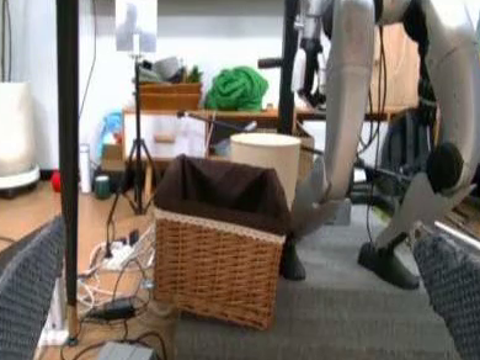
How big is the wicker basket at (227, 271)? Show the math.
True size ≈ 28.6 cm
Edges: (155, 257), (276, 282)
Apparent size = √((276 − 155)² + (282 − 257)²) = 124 px
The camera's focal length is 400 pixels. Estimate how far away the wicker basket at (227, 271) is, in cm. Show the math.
Distance from the camera = focal length × true size / apparent size = 400 × 28.6 / 124 = 92.3 cm
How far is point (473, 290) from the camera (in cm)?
10.1
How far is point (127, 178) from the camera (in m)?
2.397
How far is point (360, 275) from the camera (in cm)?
121.1
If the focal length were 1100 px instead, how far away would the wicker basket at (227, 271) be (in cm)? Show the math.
Distance from the camera = focal length × true size / apparent size = 1100 × 28.6 / 124 = 253.7 cm
